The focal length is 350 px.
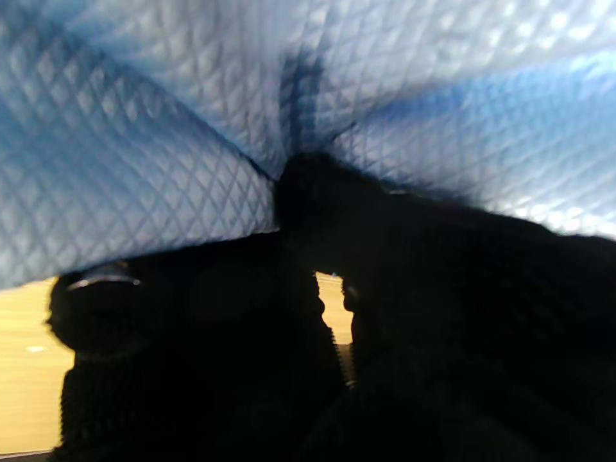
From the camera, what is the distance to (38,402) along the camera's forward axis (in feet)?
0.704

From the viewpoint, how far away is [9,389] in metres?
0.188

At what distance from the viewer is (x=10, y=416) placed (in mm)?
228

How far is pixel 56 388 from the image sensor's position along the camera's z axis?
0.199 meters

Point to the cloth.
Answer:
[79, 142]

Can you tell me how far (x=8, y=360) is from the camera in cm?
15.6
